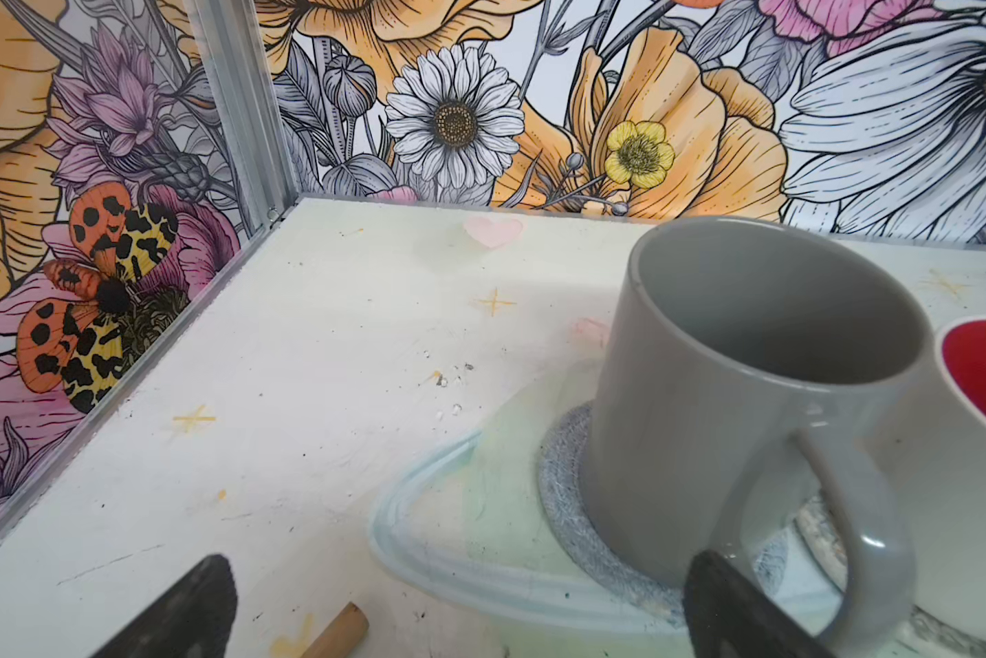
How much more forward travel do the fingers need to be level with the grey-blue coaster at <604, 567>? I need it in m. 0.068
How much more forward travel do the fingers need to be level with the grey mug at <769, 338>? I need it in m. 0.093
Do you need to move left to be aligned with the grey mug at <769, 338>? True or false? False
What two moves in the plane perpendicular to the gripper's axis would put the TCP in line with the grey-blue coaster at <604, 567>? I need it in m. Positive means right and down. (0.062, 0.087)
